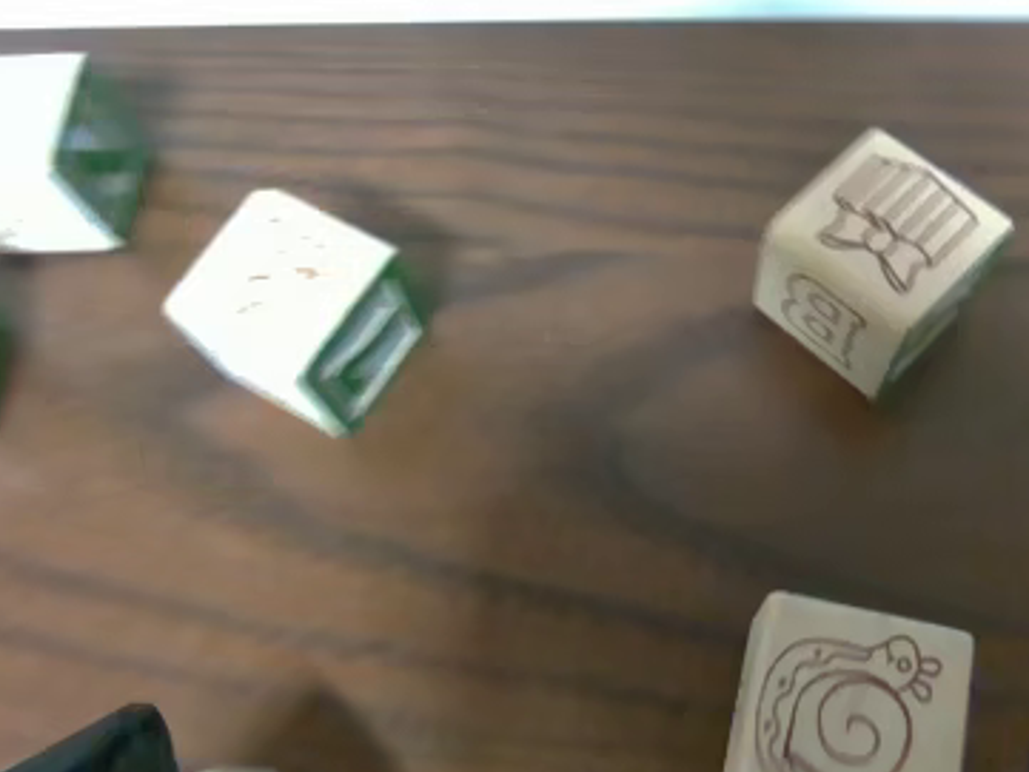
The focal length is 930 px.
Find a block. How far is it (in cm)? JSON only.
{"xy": [887, 237], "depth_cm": 16.1}
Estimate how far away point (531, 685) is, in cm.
16.6
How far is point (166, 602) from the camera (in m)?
0.177
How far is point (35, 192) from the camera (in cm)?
17.9
